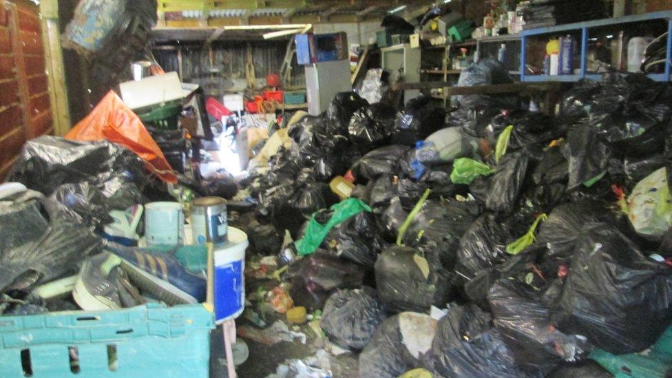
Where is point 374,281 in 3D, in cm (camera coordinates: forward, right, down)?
(341, 24, 58)

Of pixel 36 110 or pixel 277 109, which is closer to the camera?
pixel 36 110

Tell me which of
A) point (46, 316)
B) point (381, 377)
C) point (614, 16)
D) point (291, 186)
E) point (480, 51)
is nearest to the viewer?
point (46, 316)

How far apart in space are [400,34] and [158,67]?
3.92 meters

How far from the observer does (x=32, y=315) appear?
116 centimetres

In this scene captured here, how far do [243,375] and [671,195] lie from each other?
2192 millimetres

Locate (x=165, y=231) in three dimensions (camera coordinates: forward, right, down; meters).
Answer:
(1.94, -0.61, 0.15)

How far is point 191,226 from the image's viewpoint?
2.30m

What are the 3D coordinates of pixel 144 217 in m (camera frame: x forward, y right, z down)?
(2.20, -0.77, 0.11)

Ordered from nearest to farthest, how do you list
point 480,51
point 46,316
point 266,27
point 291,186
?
point 46,316, point 291,186, point 480,51, point 266,27

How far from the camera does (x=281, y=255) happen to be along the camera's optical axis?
4.14 m

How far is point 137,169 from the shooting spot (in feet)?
9.23

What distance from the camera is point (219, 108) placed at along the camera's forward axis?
334 inches

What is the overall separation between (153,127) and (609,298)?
333 cm

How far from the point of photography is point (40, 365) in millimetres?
1157

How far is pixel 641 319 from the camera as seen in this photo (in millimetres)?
1832

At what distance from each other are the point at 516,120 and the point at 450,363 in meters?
1.76

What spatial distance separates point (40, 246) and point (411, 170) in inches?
105

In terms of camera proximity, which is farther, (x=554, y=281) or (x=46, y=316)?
(x=554, y=281)

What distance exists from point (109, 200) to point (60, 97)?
1.87 m

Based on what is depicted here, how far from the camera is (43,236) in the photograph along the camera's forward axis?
1.46m

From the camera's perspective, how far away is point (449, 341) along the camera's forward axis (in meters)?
2.32

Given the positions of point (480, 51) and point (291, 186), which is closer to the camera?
point (291, 186)
